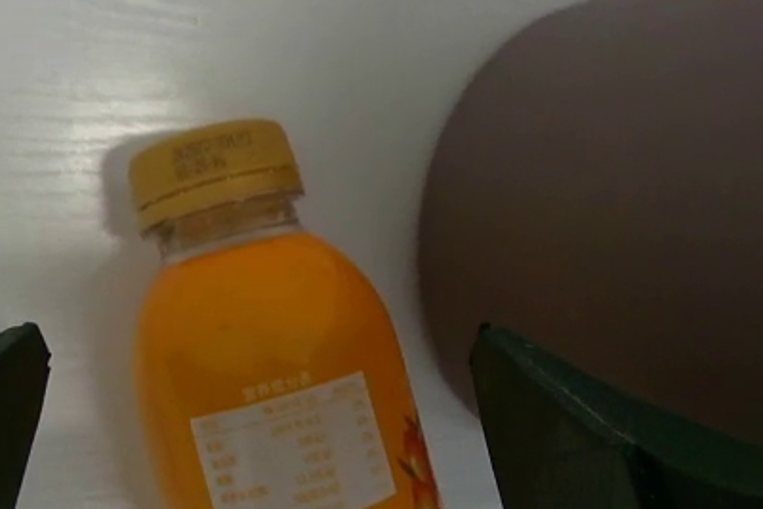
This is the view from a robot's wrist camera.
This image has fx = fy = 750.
The straight-line distance between the gripper tips and the orange bottle is 0.7 inches.
